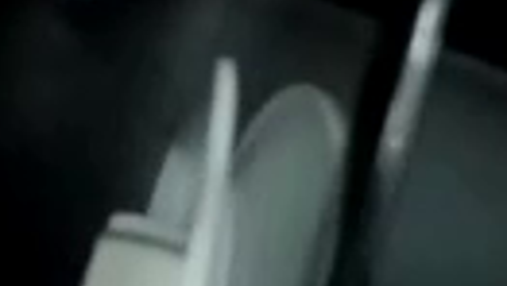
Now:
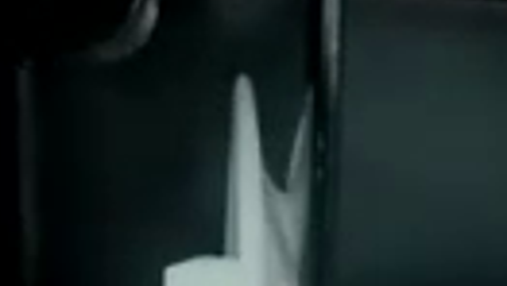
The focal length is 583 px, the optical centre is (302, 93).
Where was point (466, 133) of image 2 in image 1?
[419, 199]
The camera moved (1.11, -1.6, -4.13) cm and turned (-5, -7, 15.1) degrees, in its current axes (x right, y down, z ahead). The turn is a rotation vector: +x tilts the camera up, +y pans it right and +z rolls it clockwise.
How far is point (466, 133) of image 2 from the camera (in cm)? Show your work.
In image 1: (419, 199)
Lens distortion: small
Corrected for the turn = (419, 199) rotated by (5, 7, -15.1) degrees = (511, 106)
Shift in x = 511 - 466 = 45 px
Pixels from centre = 511 - 302 = 209 px
Depth = (focal length × move right - pixels from centre × move ahead) / shift = (583 × 1.11 - 209 × (-4.13)) / 45 = (647.13 - (-863.17)) / 45 = 1510.3 / 45 = 33.6 cm
